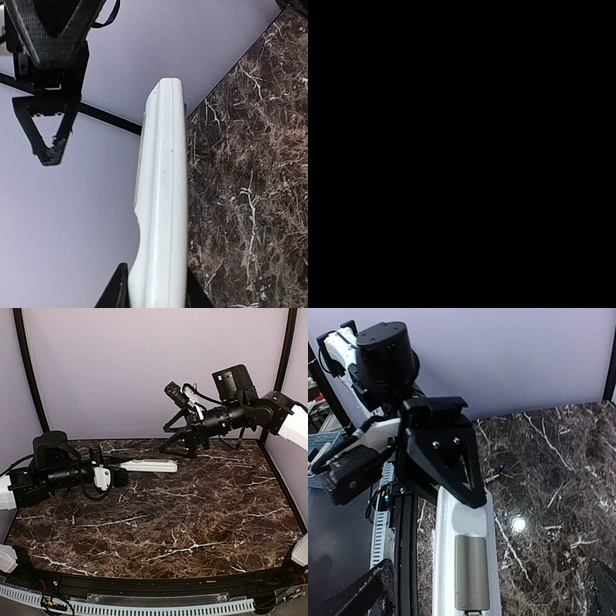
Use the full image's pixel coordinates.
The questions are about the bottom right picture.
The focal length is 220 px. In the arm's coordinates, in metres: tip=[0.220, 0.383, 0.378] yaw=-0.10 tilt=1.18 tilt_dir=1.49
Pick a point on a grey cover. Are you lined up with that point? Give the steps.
Grey cover: pixel (471, 571)
Going straight down, the gripper lands at: (494, 591)
Gap right in the picture ≈ -0.015 m
Gap up in the picture ≈ 0.014 m
Picture right, in the arm's axes = (cos(yaw), sin(yaw)) = (cos(-0.10), sin(-0.10)) = (0.995, -0.100)
Picture up, in the arm's axes = (-sin(yaw), cos(yaw)) = (0.100, 0.995)
Move = gap right · picture right + gap up · picture up = -0.015 · (0.995, -0.100) + 0.014 · (0.100, 0.995) = (-0.014, 0.015) m
Goal = tip + move = (0.220, 0.383) + (-0.014, 0.015) = (0.206, 0.398) m
Length of the move = √((-0.014)² + 0.015²) = 0.021 m
Lined up (within 0.02 m)? 0.021 ≥ 0.02, so no
